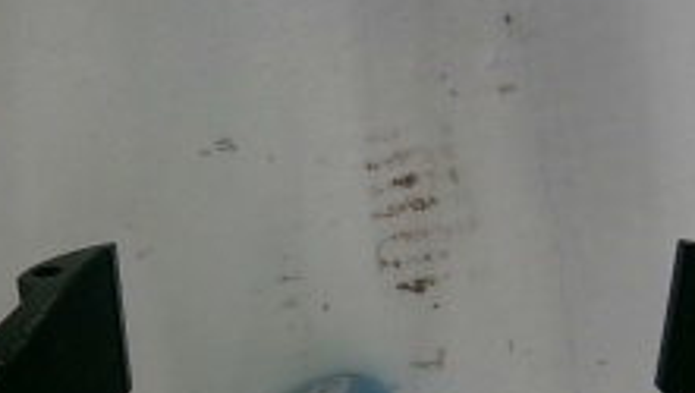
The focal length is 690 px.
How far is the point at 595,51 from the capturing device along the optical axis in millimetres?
309

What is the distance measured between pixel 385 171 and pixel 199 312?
10.1 cm

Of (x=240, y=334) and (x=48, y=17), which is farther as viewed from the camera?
(x=48, y=17)

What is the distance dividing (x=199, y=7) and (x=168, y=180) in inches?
3.14

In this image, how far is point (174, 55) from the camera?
0.308 metres

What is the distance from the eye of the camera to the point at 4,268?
0.960 ft

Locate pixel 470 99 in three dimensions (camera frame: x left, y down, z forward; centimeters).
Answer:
(-5.3, -4.2, 30.5)

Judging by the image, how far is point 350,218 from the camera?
11.68 inches

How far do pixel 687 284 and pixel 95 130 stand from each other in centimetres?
26.3

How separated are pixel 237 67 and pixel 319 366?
0.446 ft

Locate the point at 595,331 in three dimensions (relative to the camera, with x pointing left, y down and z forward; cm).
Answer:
(-10.5, 5.7, 29.0)

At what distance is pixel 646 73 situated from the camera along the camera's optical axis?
12.10 inches

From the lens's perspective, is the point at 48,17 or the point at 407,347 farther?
the point at 48,17

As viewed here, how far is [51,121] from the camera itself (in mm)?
303

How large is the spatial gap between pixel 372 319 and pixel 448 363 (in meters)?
0.037

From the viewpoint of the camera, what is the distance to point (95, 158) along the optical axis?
300 millimetres

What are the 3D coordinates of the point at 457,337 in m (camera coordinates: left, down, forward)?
(-0.046, 0.060, 0.289)

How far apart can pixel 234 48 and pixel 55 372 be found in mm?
246

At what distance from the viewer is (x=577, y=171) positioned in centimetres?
30.0

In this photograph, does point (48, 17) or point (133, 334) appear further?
point (48, 17)

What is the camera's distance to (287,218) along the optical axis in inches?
11.67
